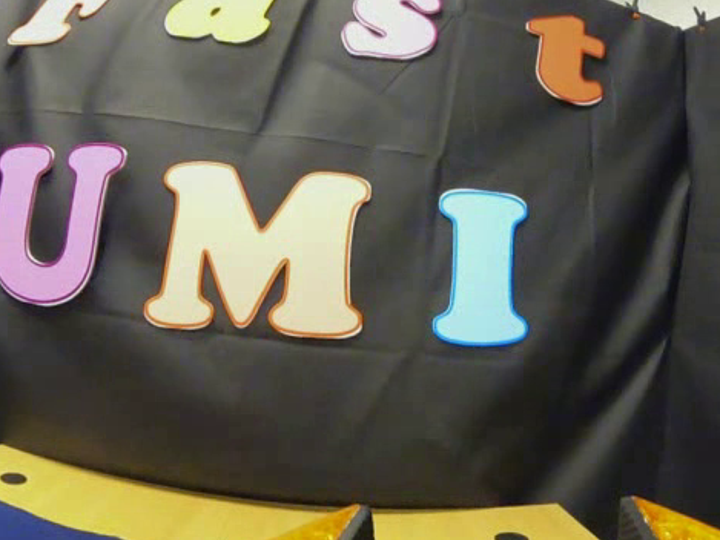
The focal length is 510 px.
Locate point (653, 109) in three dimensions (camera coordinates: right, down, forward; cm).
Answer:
(68.1, -46.2, 98.0)

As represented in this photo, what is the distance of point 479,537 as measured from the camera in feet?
2.237

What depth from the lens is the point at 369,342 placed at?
85.3cm

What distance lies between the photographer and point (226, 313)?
0.828 metres

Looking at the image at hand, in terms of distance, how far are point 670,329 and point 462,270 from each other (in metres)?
0.551

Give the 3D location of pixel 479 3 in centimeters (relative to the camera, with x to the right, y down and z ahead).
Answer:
(23.2, -71.7, 98.0)

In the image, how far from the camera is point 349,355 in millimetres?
847

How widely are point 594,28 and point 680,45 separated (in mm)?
289

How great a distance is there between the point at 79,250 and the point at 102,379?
255 millimetres

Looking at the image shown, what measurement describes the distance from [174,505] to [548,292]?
32.56 inches

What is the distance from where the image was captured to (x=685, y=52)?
1010 mm

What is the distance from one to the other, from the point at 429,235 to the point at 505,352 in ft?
0.937

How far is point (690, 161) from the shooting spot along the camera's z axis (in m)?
0.973

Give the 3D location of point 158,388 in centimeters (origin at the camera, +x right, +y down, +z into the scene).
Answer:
(-36.9, 22.5, 80.1)

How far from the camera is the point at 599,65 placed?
3.273 feet

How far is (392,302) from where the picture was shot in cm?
86.5

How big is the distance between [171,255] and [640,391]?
3.309ft

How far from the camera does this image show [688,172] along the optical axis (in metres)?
0.983
